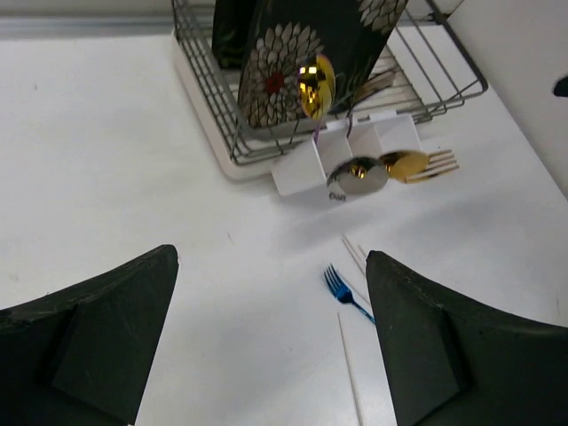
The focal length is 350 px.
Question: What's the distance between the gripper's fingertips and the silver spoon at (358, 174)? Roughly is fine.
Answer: Approx. 6 inches.

